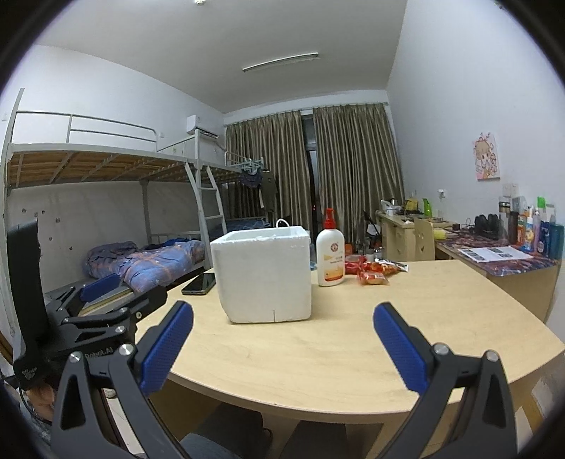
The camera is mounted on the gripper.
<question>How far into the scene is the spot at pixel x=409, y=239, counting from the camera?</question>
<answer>1.57 meters.</answer>
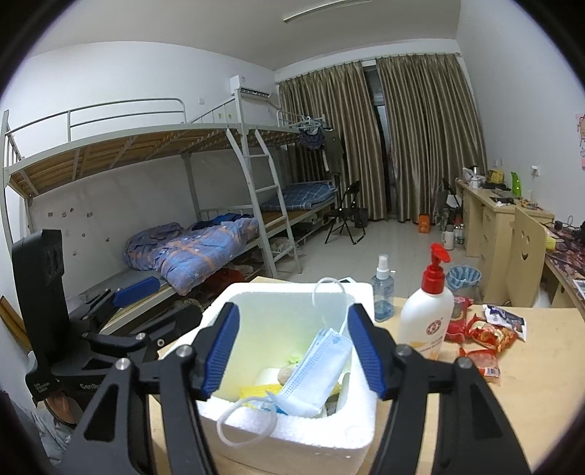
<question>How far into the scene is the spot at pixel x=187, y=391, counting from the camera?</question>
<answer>0.05 meters.</answer>
